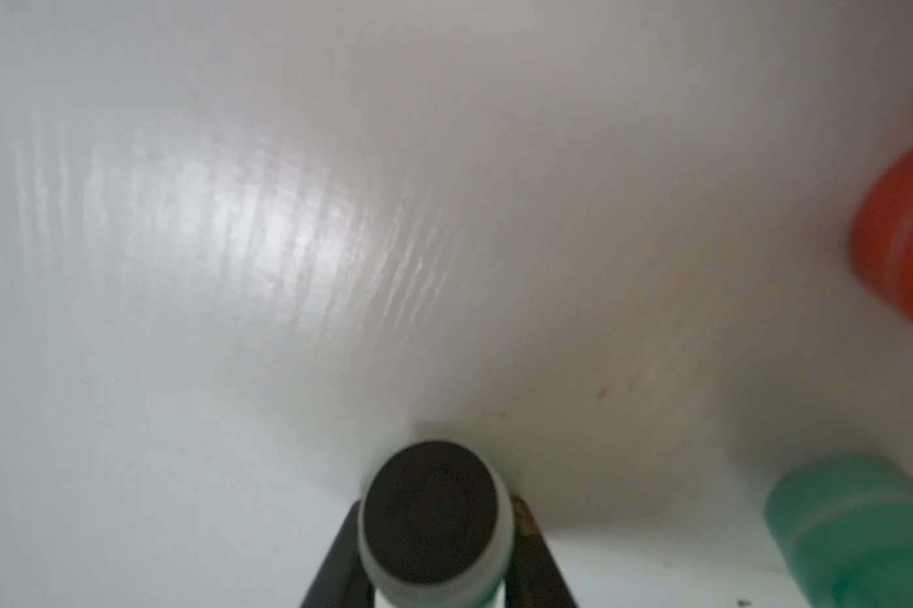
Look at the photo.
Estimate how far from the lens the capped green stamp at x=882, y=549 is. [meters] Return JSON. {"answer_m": 0.072}
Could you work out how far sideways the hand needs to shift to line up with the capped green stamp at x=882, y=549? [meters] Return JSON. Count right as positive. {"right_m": 0.072}
